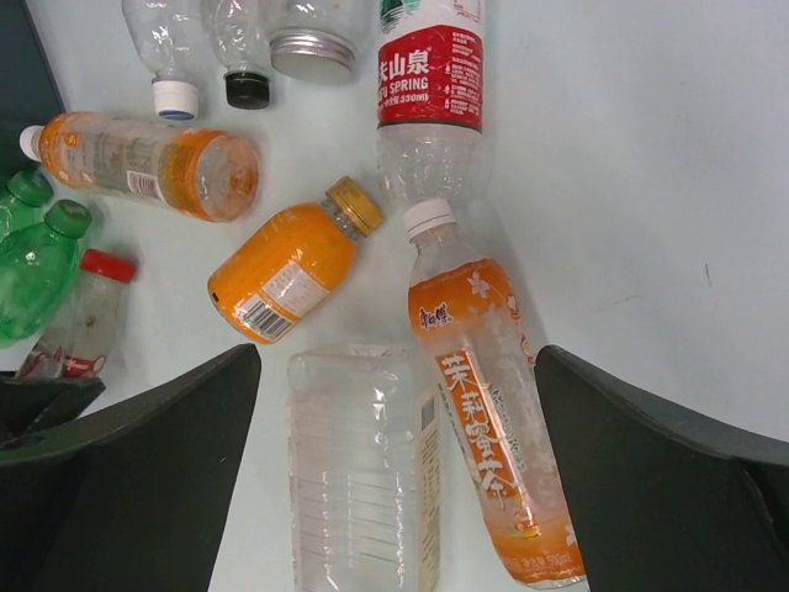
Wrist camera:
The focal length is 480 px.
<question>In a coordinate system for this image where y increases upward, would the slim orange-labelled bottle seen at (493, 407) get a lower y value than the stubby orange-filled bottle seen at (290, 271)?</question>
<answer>yes</answer>
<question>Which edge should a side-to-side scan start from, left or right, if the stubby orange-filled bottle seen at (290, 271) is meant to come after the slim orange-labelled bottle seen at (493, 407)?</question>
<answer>right</answer>
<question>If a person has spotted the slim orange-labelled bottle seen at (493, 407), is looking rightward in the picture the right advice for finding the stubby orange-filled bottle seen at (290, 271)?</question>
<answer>no</answer>
